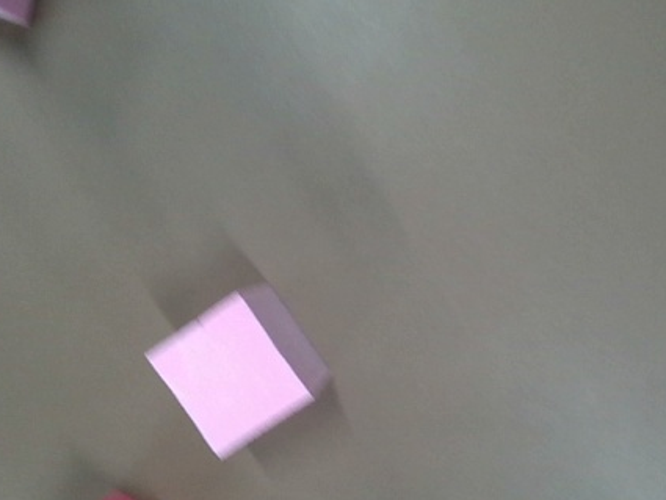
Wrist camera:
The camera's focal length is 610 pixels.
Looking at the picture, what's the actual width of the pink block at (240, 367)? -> approx. 75 millimetres
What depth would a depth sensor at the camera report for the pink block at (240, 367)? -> approx. 302 millimetres
